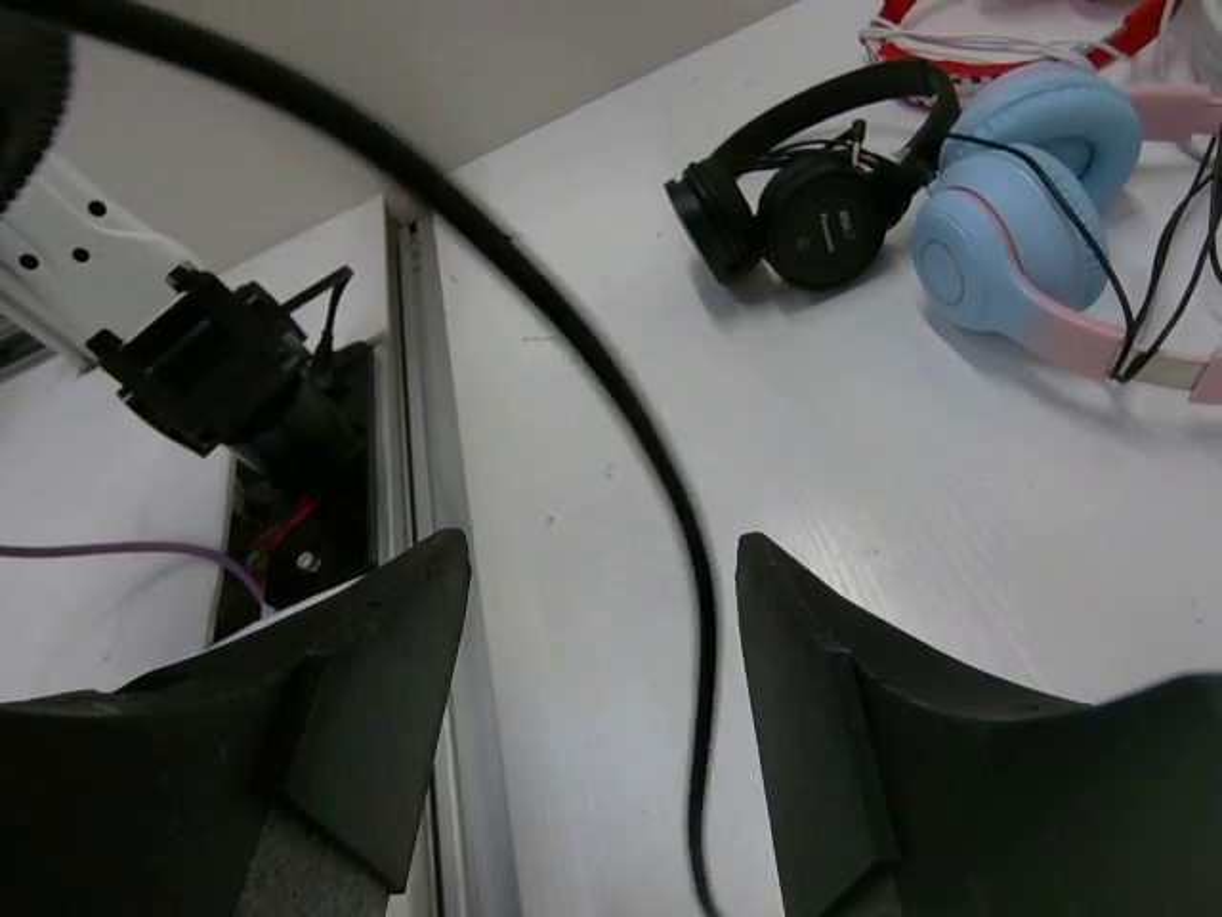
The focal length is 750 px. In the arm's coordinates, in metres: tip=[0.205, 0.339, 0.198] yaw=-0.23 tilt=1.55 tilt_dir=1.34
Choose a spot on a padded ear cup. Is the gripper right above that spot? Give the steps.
Padded ear cup: at (1062, 109)
Spot straight below the gripper: (774, 789)
Gap right in the picture ~ 0.179 m
Gap up in the picture ~ 0.254 m
Picture right, in the arm's axes = (cos(yaw), sin(yaw)) = (cos(-0.23), sin(-0.23)) = (0.974, -0.228)
Picture up, in the arm's axes = (-sin(yaw), cos(yaw)) = (0.228, 0.974)
Move = gap right * picture right + gap up * picture up = 0.179 * (0.974, -0.228) + 0.254 * (0.228, 0.974) = (0.232, 0.207) m
New position = tip + move = (0.205, 0.339) + (0.232, 0.207) = (0.437, 0.546) m
Distance to move = sqrt(0.232**2 + 0.207**2) = 0.311 m
Lined up (within 0.02 m)? 0.311 >= 0.02, so no
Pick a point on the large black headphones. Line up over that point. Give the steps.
Large black headphones: at (833, 199)
Spot straight below the gripper: (774, 789)
Gap right in the picture ~ 0.075 m
Gap up in the picture ~ 0.264 m
Picture right, in the arm's axes = (cos(yaw), sin(yaw)) = (cos(-0.23), sin(-0.23)) = (0.974, -0.228)
Picture up, in the arm's axes = (-sin(yaw), cos(yaw)) = (0.228, 0.974)
Move = gap right * picture right + gap up * picture up = 0.075 * (0.974, -0.228) + 0.264 * (0.228, 0.974) = (0.133, 0.240) m
New position = tip + move = (0.205, 0.339) + (0.133, 0.240) = (0.338, 0.579) m
Distance to move = sqrt(0.133**2 + 0.240**2) = 0.274 m
Lined up before the move (within 0.02 m)? 0.274 >= 0.02, so no
